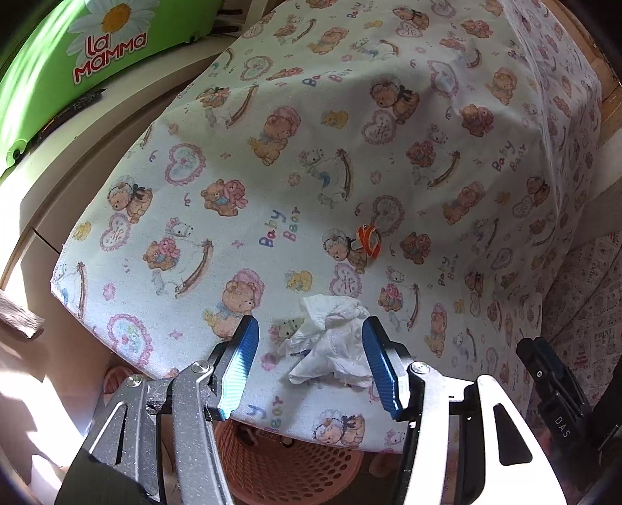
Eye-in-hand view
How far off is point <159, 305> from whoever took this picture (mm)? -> 120 millimeters
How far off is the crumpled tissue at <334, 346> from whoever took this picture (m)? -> 0.138 meters
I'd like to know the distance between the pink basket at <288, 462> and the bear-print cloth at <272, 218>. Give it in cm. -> 51.9 centimeters
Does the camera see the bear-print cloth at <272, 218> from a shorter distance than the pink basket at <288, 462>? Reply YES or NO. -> YES
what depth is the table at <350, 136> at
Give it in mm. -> 159 millimeters
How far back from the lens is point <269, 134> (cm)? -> 15.7 centimeters
